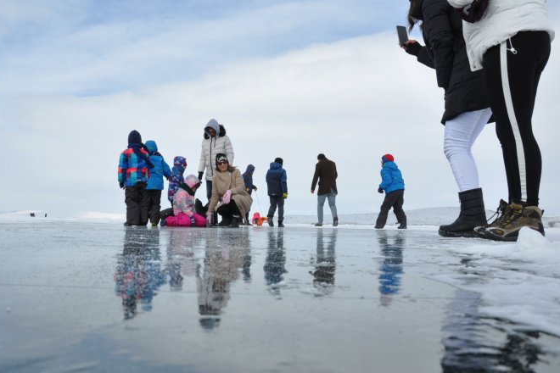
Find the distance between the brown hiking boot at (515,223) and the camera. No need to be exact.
238 cm from the camera.

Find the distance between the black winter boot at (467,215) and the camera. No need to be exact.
288 cm from the camera.

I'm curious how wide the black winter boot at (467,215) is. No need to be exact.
About 11 cm, judging by the image.

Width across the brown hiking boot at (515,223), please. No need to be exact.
I'd estimate 11 cm.

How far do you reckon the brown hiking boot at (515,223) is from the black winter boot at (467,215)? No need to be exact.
Close to 50 cm.

